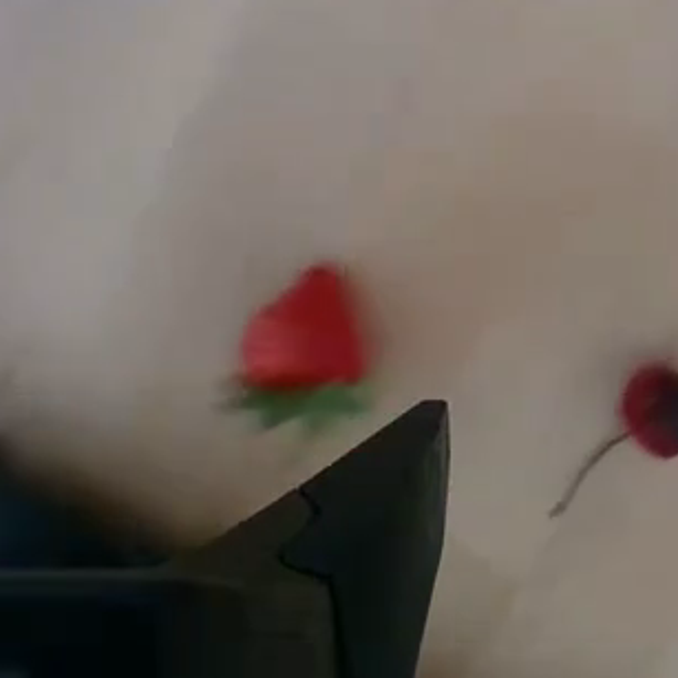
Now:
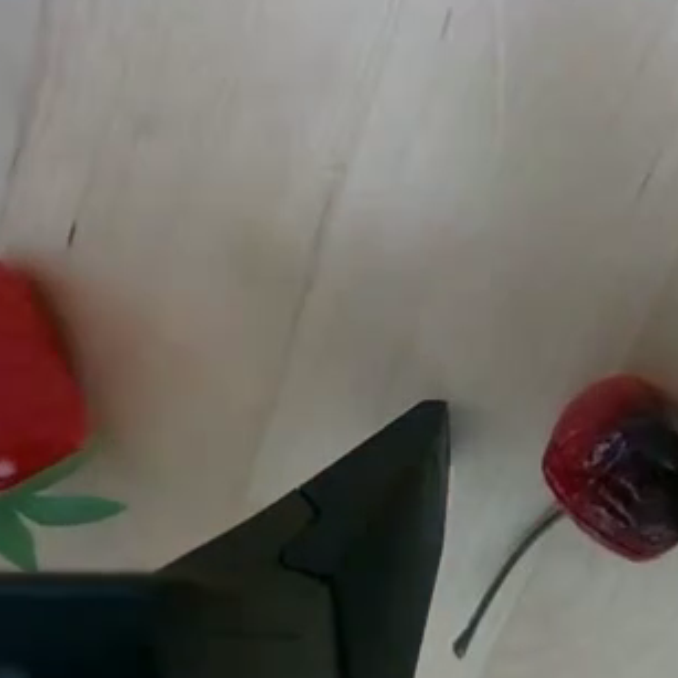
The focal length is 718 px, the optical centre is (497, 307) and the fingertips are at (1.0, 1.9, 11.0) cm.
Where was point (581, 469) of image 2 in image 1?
[639, 412]
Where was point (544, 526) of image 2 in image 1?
[611, 447]
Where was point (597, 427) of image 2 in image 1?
[647, 391]
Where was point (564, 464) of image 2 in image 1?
[630, 410]
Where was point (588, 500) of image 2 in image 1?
[641, 429]
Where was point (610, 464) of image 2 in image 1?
[654, 408]
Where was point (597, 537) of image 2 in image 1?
[643, 450]
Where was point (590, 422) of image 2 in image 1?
[643, 389]
